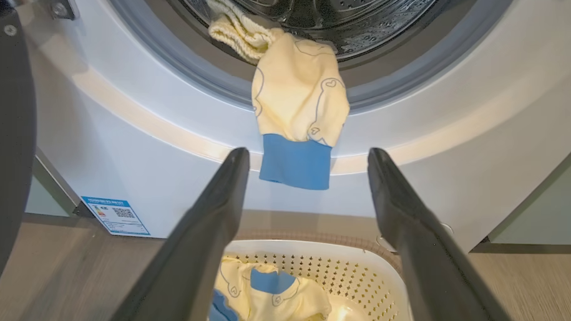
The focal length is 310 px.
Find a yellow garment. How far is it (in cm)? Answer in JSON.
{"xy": [279, 303], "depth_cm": 38.3}
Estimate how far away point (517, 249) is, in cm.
54.9
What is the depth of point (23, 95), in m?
0.221
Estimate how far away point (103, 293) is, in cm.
47.1
